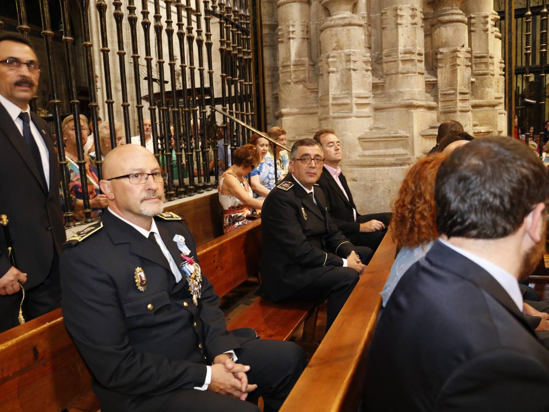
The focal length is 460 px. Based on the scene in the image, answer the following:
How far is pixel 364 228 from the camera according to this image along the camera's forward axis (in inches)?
158

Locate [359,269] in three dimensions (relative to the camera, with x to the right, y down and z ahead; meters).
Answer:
(0.58, 0.43, 3.09)

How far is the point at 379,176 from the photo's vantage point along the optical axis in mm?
4854

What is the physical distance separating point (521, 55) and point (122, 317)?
1618 cm

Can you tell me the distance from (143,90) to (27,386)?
807 centimetres

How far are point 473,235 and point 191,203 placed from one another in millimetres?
3100

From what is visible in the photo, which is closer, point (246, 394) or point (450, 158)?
point (450, 158)

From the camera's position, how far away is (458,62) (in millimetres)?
5361

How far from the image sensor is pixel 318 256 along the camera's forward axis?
114 inches

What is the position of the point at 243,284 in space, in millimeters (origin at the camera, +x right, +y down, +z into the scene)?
(-299, 754, 4363)

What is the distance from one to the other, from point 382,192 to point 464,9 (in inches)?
129

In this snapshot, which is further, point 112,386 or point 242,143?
point 242,143

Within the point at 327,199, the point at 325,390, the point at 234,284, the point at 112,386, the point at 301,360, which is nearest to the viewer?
the point at 325,390

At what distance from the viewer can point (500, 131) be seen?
637cm

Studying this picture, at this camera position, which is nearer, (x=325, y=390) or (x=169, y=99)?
(x=325, y=390)

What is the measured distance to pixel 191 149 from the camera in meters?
3.95

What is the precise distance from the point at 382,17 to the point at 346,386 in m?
4.69

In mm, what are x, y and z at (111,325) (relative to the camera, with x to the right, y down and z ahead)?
(-559, 408, 1571)

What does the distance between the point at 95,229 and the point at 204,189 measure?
8.80 ft

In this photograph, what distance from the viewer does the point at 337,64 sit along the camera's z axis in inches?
191

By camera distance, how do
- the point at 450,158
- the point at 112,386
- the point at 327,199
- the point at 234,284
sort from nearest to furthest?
the point at 450,158
the point at 112,386
the point at 234,284
the point at 327,199

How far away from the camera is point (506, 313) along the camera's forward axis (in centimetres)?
85

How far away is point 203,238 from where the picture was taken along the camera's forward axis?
404 cm
